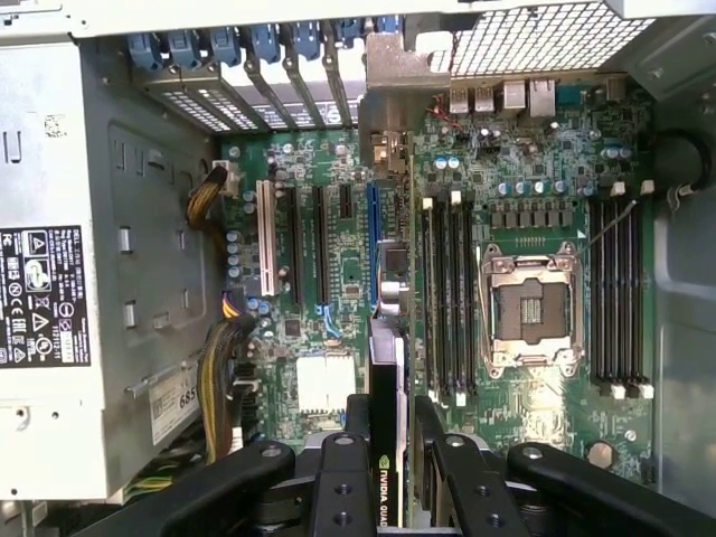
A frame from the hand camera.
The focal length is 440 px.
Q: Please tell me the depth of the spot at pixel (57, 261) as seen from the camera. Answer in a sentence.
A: From the lens, the spot at pixel (57, 261) is about 19.9 cm away.
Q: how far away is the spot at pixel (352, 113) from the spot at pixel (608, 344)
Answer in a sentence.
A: Measured in 3D, the distance from the spot at pixel (608, 344) to the spot at pixel (352, 113) is 25.2 cm.
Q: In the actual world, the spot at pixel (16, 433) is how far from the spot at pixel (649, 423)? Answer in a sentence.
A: Between the spot at pixel (16, 433) and the spot at pixel (649, 423), the distance is 40.5 cm.
